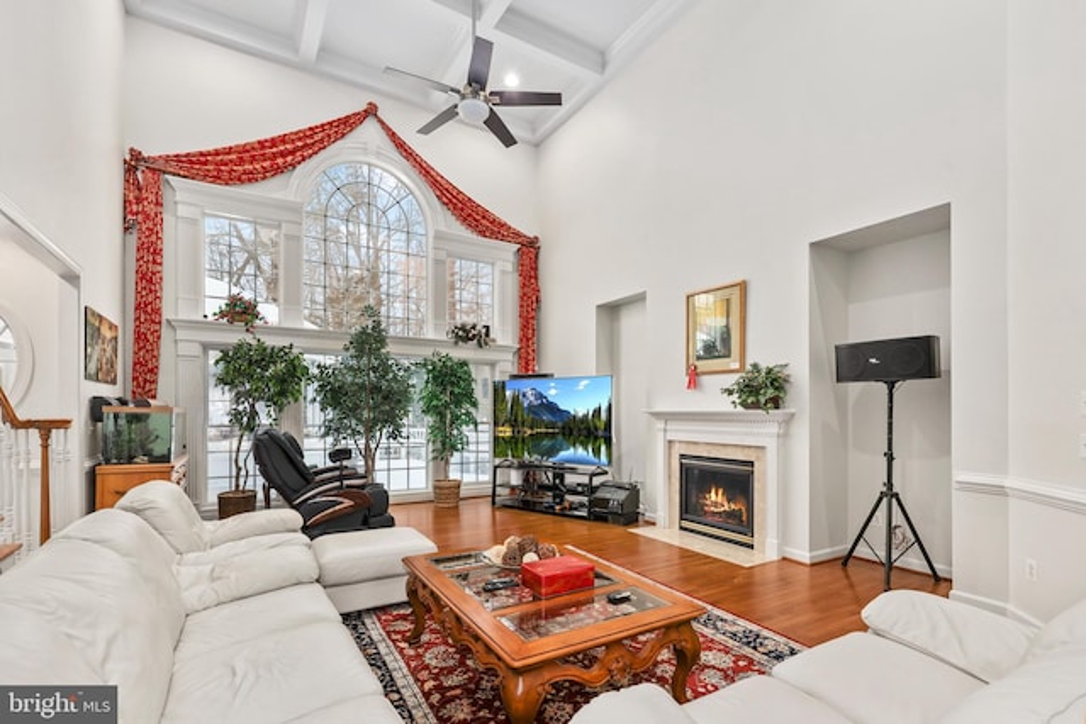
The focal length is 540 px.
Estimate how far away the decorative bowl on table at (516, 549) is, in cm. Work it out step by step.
Endpoints: (485, 561), (553, 544)
True size ≈ 35.2 cm
Size in the image = √((553 − 485)² + (561 − 544)²) = 70 px
Distance = focal length × true size ÷ size in the image = 540 × 35.2 ÷ 70 = 271.5 cm
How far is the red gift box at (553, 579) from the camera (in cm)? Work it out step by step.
Endpoints: (521, 582), (595, 568)
True size ≈ 33.1 cm
Size in the image = √((595 − 521)² + (582 − 568)²) = 75 px
Distance = focal length × true size ÷ size in the image = 540 × 33.1 ÷ 75 = 238.3 cm
